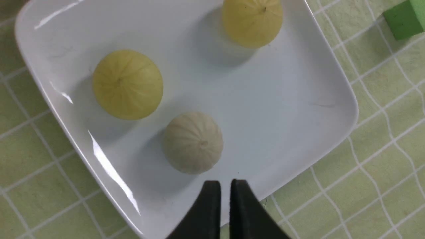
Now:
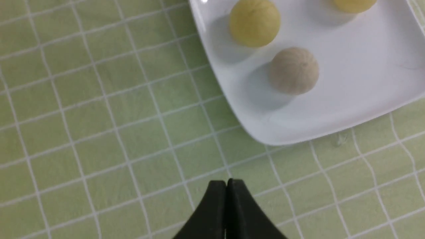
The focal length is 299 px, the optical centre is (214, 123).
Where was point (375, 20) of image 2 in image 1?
[281, 52]
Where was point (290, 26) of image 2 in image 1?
[181, 77]
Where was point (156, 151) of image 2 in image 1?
out of view
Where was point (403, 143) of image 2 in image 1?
[327, 192]
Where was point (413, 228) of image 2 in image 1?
out of view
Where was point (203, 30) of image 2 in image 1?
[61, 109]
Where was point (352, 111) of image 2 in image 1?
[269, 169]
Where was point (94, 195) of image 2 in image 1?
out of view
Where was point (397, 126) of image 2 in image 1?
[319, 175]
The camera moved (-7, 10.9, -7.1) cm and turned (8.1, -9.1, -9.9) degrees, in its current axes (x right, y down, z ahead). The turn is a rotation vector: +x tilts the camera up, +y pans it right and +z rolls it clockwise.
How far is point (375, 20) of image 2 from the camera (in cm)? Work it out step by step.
Same point in image 1: (281, 52)
Lens distortion: small
With the camera's turn undone = (281, 52) rotated by (-8.1, 9.1, 9.9) degrees = (339, 110)
Disparity in y = 110 - 20 = 90 px
Pixels from centre = 110 - 123 = -13 px
Depth = (focal length × move down - pixels from centre × move ahead) / disparity = (299 × 10.9 - (-13) × (-7.1)) / 90 = (3259.1 - 92.3) / 90 = 3166.8 / 90 = 35.2 cm
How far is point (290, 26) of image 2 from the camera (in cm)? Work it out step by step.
Same point in image 1: (181, 77)
Lens distortion: small
With the camera's turn undone = (181, 77) rotated by (-8.1, 9.1, 9.9) degrees = (233, 119)
Disparity in y = 119 - 26 = 93 px
Pixels from centre = 119 - 123 = -4 px
Depth = (focal length × move down - pixels from centre × move ahead) / disparity = (299 × 10.9 - (-4) × (-7.1)) / 93 = (3259.1 - 28.4) / 93 = 3230.7 / 93 = 34.7 cm
